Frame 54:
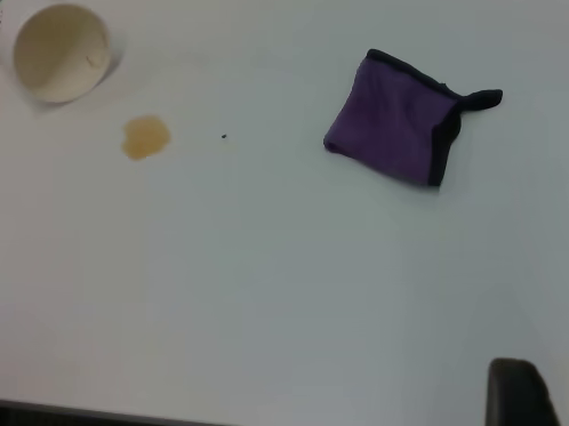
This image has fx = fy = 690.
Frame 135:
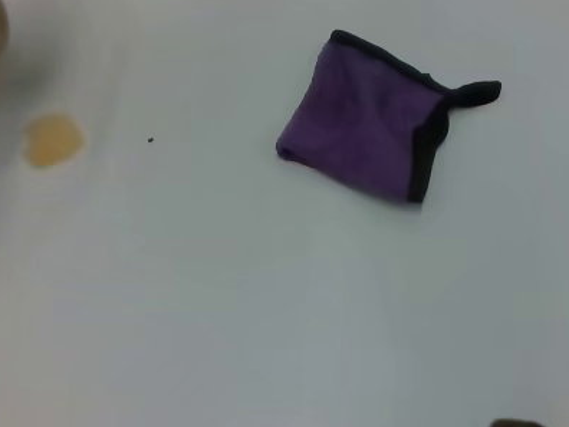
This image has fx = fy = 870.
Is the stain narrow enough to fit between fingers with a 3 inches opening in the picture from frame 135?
yes
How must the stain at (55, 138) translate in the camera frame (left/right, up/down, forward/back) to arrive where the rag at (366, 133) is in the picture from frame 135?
right by 8.3 inches, up by 0.2 inches and back by 0.1 inches
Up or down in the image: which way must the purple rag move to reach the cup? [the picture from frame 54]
up
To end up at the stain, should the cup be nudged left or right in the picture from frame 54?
right
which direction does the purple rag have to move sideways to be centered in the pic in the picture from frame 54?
left
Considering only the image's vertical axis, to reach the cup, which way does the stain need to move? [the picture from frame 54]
up
